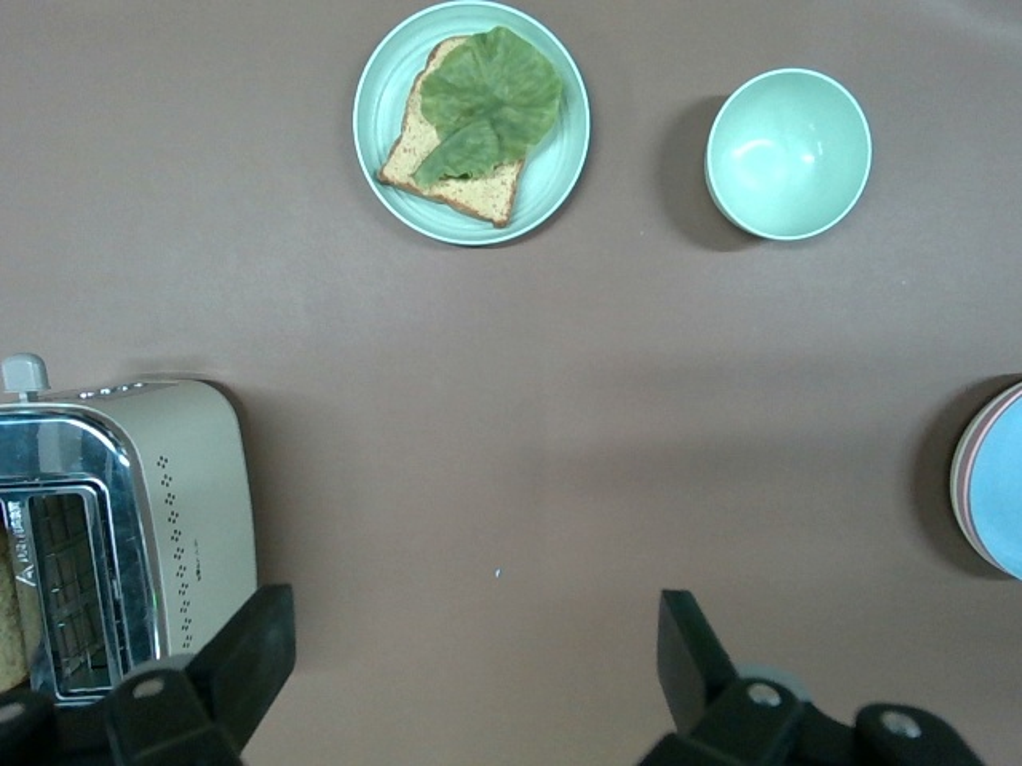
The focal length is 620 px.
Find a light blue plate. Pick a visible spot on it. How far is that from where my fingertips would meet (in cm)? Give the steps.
Where the fingertips would meet: pixel (477, 623), depth ≈ 16.4 cm
Light blue plate: pixel (554, 163), depth ≈ 53.0 cm
Ahead = object depth - fingertip depth = 53.0 - 16.4 = 36.6 cm
Right of the fingertips ≈ 4.4 cm
Down from the fingertips ≈ -25.7 cm
Straight-line distance = √(ahead² + right² + down²) = √(36.6² + 4.4² + (-25.7)²) = 44.9 cm
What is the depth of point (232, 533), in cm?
50.9
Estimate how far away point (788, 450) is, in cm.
57.7
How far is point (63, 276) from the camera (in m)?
0.54
